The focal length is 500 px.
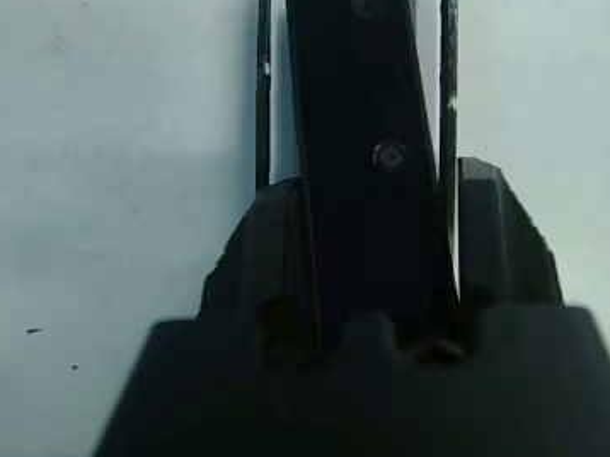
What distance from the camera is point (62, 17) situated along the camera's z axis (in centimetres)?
14.6

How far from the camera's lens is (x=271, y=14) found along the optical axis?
12.1 centimetres

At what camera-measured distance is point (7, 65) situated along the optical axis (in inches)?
5.81

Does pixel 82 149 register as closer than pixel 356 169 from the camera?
No

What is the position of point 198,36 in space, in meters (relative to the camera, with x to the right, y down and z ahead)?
(-0.030, -0.054, 0.146)

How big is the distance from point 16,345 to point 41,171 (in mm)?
47

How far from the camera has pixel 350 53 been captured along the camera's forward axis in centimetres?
11.2

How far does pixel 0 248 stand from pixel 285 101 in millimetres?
89

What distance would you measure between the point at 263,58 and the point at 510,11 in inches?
3.06

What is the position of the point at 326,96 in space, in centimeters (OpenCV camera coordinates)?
(0.5, -2.9, 11.2)

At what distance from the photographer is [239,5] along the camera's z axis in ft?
0.475

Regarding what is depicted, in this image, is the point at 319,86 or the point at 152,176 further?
the point at 152,176

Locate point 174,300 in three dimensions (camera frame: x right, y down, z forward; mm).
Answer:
(-36, 20, 149)

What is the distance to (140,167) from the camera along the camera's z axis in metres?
0.148

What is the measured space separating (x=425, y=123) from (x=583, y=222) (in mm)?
74

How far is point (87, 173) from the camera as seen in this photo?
0.486 feet

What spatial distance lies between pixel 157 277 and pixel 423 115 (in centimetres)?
8.7

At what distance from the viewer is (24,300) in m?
0.150

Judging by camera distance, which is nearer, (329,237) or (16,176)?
(329,237)

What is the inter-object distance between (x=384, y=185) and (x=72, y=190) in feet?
0.295

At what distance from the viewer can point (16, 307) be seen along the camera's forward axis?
150mm
